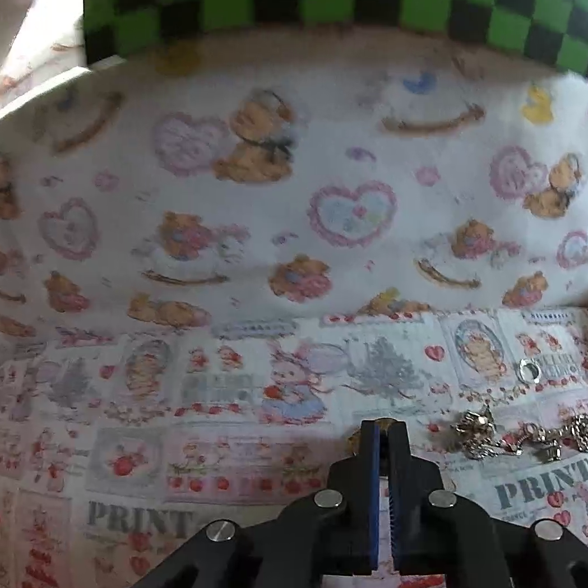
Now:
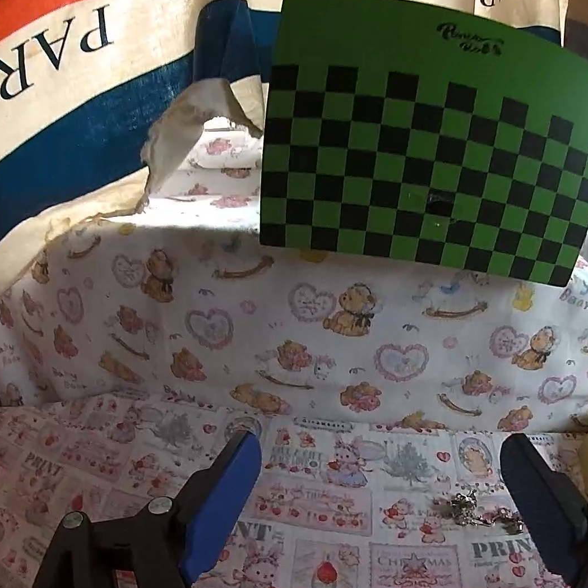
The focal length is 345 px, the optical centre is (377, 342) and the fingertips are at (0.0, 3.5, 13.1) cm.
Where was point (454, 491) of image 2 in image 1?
[458, 405]
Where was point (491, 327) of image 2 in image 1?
[491, 149]
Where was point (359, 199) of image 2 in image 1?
out of view
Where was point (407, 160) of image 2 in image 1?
out of view
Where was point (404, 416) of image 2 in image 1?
[370, 299]
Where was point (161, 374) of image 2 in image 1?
[45, 314]
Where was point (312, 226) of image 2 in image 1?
[158, 6]
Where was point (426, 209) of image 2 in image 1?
out of view
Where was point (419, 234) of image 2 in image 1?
out of view
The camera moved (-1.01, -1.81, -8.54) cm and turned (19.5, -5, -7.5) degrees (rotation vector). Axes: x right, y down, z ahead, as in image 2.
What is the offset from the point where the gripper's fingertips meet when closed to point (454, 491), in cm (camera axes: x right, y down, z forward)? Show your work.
Same point in image 1: (458, 405)
Lens distortion: too large to triangulate
Depth ≈ 21.8 cm
Right of the camera ≈ 5.3 cm
Down from the camera ≈ 10.2 cm
From the fingertips = (right, down, depth) − fingertips = (5.3, 10.2, 21.8) − (0.0, 3.5, 13.1) = (5.3, 6.7, 8.7) cm
Would closing now pinch that exact spot? no
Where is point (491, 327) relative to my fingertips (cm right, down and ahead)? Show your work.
Same point in image 1: (491, 149)
Lens distortion: too large to triangulate
Depth ≈ 21.7 cm
Right of the camera ≈ 7.5 cm
Down from the camera ≈ -1.0 cm
From the fingertips = (right, down, depth) − fingertips = (7.5, -1.0, 21.7) − (0.0, 3.5, 13.1) = (7.5, -4.5, 8.6) cm
Would closing now pinch that exact spot? no
